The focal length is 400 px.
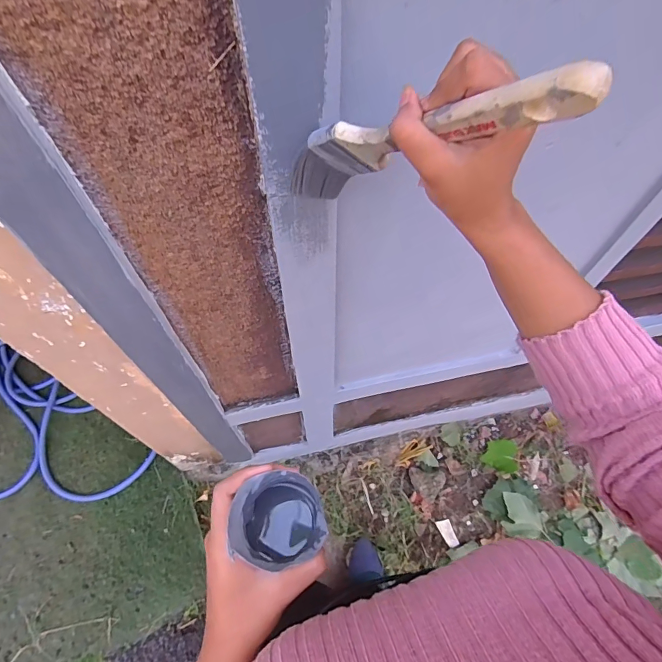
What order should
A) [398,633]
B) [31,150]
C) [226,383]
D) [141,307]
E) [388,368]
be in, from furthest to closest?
[388,368] → [226,383] → [141,307] → [31,150] → [398,633]

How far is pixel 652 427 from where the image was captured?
0.26 metres

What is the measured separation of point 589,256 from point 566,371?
409mm

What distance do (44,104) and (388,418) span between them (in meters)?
1.01

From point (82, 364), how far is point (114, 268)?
0.780 feet

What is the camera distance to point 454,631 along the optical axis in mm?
208

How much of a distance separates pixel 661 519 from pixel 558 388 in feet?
0.32

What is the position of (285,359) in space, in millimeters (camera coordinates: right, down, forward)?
(-81, 50, 710)

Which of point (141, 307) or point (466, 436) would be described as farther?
point (466, 436)

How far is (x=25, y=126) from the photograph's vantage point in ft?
0.95

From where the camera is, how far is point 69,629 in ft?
3.35

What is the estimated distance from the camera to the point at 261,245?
1.535 feet

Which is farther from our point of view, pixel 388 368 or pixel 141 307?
pixel 388 368

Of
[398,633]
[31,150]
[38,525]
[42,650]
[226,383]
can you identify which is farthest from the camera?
[38,525]

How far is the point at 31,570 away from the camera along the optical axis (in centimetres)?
107.2

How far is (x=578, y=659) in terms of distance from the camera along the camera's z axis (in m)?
0.17

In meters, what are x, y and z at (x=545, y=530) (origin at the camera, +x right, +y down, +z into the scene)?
(0.631, 0.585, 1.186)

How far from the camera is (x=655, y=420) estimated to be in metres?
0.26

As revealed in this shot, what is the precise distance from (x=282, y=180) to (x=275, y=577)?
327mm

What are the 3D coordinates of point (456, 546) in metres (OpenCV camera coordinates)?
(0.366, 0.629, 1.177)

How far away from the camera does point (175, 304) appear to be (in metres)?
0.52

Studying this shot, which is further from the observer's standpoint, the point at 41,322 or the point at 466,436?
the point at 466,436

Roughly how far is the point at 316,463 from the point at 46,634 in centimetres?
79.0
